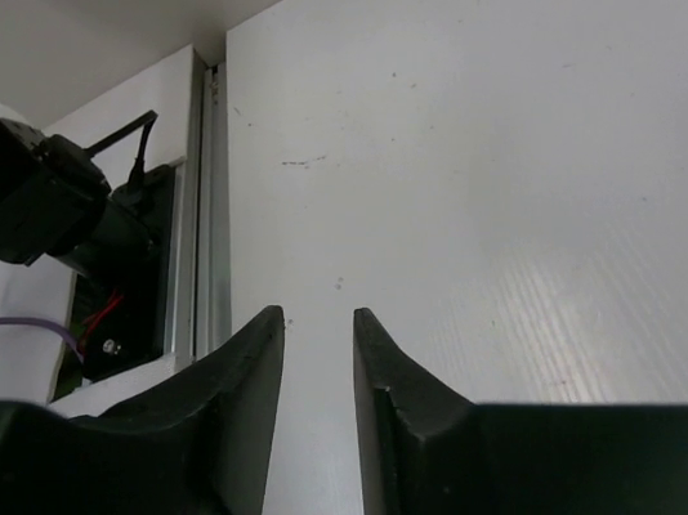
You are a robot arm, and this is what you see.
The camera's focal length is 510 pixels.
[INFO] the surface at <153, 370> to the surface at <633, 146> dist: 33.8 centimetres
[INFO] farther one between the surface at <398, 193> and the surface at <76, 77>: the surface at <76, 77>
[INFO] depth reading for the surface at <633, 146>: 29.1 centimetres
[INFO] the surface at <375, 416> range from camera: 7.5 centimetres
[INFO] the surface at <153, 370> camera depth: 35.2 centimetres
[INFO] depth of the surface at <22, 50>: 56.4 centimetres
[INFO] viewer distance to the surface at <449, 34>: 40.9 centimetres
